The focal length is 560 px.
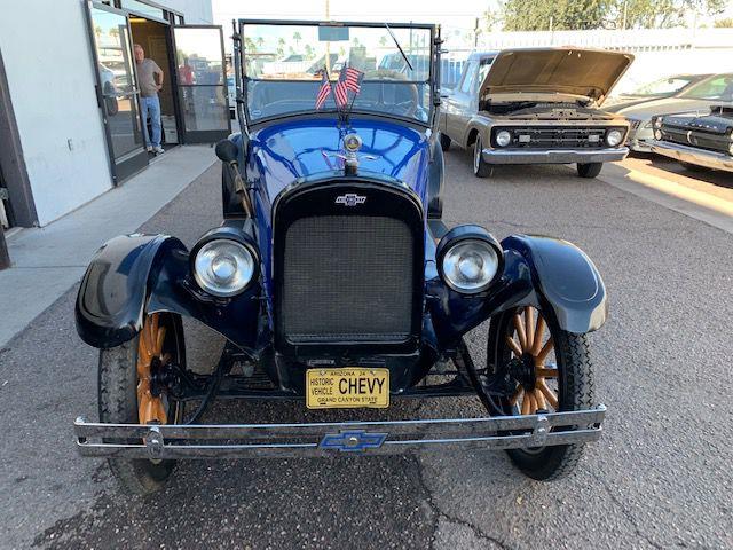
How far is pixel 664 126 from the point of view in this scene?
8852 mm

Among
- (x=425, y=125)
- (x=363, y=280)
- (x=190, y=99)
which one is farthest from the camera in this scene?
(x=190, y=99)

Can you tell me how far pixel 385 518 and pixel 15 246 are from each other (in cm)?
476

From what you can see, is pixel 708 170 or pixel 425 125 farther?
pixel 708 170

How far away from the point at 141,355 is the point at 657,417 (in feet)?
8.38

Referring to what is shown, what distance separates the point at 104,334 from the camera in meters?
2.09

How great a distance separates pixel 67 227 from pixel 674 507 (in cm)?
596

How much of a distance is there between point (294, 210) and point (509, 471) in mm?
1530

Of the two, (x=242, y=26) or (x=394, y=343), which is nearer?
(x=394, y=343)

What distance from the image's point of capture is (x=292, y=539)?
2168 mm

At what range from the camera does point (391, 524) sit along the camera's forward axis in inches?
88.2

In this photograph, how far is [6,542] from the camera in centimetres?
213

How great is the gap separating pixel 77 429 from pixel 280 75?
2757 millimetres

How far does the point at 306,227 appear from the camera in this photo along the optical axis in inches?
84.4

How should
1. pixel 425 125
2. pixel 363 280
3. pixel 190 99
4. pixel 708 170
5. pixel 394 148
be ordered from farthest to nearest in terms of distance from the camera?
pixel 190 99 > pixel 708 170 > pixel 425 125 > pixel 394 148 > pixel 363 280

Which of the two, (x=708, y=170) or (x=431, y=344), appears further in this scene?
(x=708, y=170)

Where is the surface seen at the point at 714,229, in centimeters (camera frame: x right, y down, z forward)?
(381, -50, 609)

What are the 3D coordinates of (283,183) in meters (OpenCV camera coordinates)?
(-0.39, -0.43, 2.64)

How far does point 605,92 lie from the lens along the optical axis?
8.63m

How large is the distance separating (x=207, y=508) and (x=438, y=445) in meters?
1.02

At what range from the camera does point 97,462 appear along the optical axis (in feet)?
8.38

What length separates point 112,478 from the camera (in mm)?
2453

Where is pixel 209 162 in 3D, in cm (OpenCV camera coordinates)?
(-282, -202, 995)
